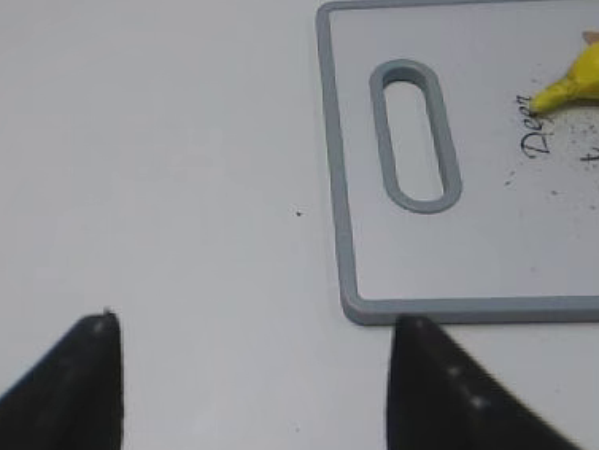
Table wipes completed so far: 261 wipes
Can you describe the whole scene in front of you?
A pale board with a grey border and a slot-shaped handle hole lies on a white surface. A yellow object, partly out of view, rests on it at the right near some dark handwriting. Two dark gripper fingers show at the bottom of the view.
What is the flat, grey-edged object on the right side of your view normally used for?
It looks like a cutting board, which is normally used as a surface for chopping food.
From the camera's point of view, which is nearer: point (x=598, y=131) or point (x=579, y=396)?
point (x=579, y=396)
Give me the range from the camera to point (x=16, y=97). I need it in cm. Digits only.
45.8
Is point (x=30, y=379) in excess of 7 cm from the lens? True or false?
true
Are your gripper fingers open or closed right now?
My gripper fingers are open, with a wide gap between them.
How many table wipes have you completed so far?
I have completed 261 table wipes so far.
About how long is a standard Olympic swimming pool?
A standard Olympic swimming pool is 50 metres long.
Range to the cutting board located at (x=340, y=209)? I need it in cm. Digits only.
40.8
